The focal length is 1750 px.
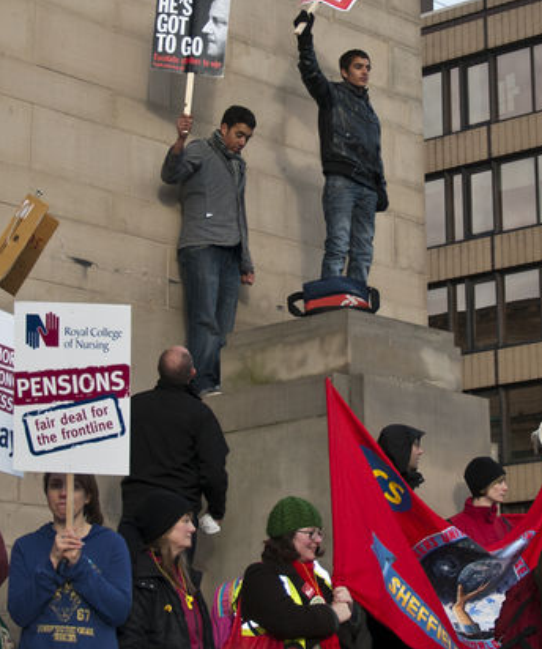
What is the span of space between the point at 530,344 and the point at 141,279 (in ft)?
125

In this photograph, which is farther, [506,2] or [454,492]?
[506,2]

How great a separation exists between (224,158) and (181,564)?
6.03 m

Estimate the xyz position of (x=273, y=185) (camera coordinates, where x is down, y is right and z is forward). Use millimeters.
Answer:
(-1161, 20, 14547)

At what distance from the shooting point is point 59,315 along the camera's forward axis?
7.68 m

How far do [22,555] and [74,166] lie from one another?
6.07m

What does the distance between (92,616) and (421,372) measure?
17.4ft

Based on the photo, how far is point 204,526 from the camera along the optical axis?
427 inches

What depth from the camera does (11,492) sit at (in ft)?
39.3

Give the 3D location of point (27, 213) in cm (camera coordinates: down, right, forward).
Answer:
(-69, -151, 1084)

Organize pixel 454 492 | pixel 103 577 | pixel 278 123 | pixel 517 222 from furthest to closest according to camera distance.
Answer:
pixel 517 222
pixel 278 123
pixel 454 492
pixel 103 577

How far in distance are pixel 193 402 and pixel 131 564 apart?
2.77 m

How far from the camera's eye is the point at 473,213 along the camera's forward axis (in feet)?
173

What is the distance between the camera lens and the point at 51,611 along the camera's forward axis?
7.17 meters

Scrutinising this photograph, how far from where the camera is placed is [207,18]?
13.2 m

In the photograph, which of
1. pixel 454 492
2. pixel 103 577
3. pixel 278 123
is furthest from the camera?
pixel 278 123

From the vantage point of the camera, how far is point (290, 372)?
1197 centimetres

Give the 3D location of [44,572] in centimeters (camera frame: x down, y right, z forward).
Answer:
(102, -93, 718)

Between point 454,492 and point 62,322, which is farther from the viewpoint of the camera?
point 454,492

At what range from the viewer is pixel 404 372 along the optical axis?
39.2ft

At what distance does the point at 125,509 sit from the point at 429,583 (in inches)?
75.4

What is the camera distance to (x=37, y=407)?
7543mm

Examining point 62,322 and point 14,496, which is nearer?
point 62,322
